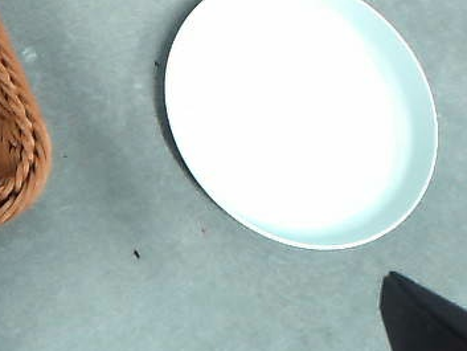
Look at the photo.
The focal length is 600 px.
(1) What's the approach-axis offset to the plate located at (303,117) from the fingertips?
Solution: Roughly 27.1 cm
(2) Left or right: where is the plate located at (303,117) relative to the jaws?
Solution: Right
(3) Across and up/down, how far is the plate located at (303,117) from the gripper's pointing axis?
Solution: 9.2 cm to the right / 4.8 cm down
